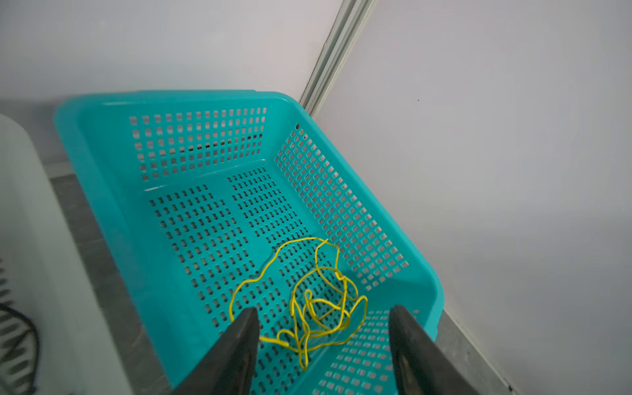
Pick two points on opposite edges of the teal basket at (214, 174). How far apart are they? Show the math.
Actual size ≈ 24.9 cm
Edge pixels: (129, 293), (365, 185)
Size in pixels = √((365 - 129)² + (293 - 185)²) = 260 px
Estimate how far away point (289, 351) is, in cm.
24.0
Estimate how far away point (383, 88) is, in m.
0.403
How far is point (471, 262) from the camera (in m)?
0.410
